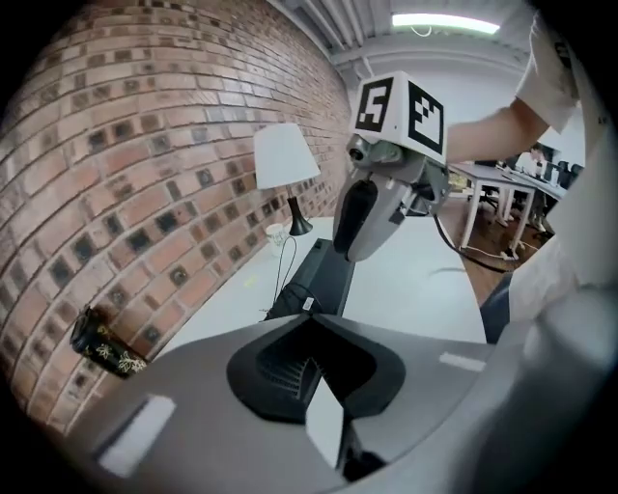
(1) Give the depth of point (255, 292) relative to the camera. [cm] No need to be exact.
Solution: 35 centimeters
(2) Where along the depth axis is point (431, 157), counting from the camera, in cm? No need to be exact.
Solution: 10 centimeters
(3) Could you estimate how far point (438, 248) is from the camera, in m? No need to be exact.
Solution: 0.31 meters
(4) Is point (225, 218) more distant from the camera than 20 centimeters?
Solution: yes
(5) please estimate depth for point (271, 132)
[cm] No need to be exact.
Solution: 34 centimeters
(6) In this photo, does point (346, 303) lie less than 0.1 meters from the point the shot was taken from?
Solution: no
